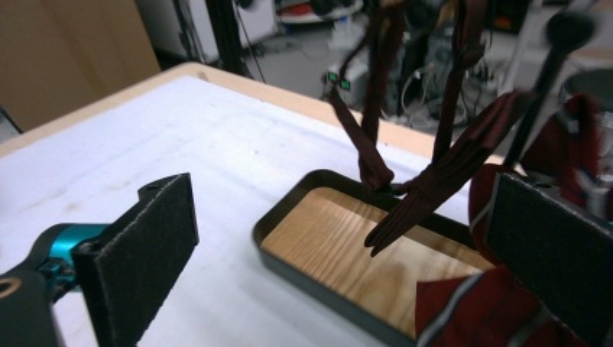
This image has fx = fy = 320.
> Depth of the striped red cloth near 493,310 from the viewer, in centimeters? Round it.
The camera is 16 centimeters from the striped red cloth near 493,310.
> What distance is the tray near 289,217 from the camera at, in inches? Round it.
11 inches, roughly.
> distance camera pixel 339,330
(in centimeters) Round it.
Roughly 21 centimeters from the viewpoint.
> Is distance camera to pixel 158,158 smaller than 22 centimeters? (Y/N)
N
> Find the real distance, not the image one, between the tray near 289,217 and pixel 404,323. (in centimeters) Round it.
Estimated: 12 centimeters.
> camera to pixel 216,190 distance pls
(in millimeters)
The camera is 321 millimeters from pixel 216,190.
